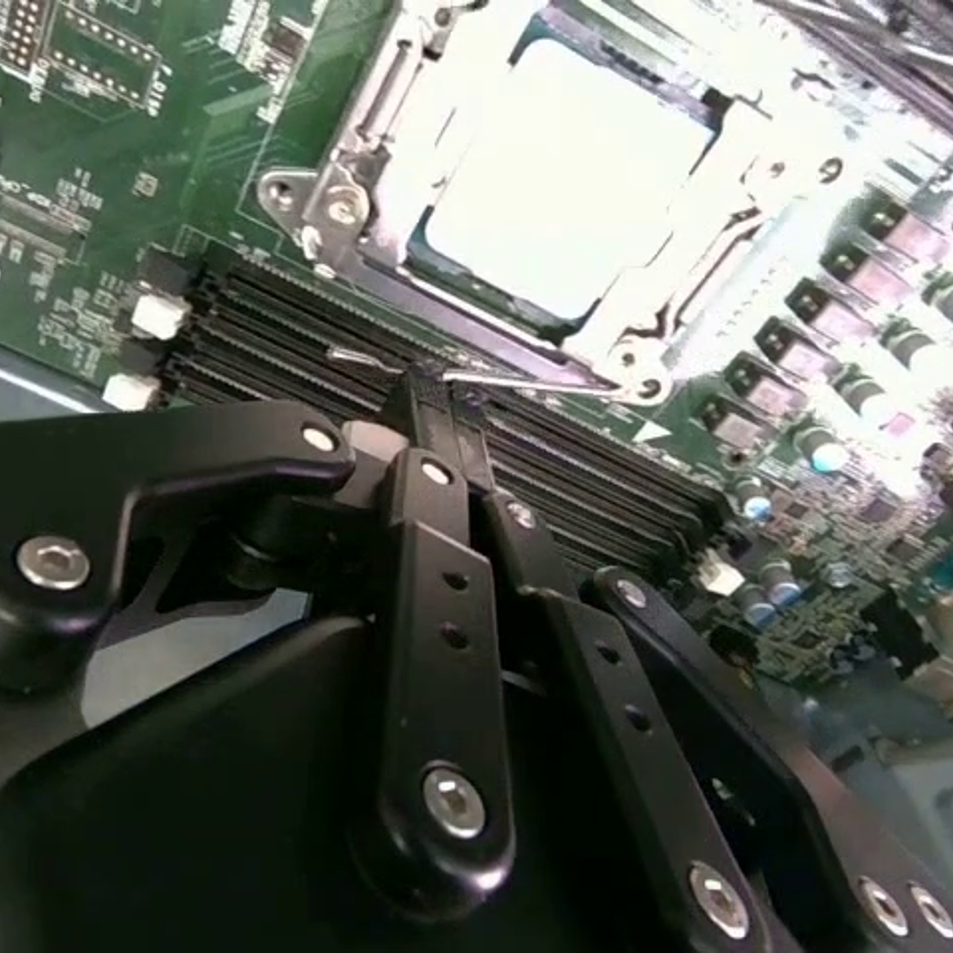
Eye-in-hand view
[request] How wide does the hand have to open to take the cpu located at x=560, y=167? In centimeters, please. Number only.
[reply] 4.2
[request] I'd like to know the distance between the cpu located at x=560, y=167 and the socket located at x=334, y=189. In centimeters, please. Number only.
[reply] 4.4
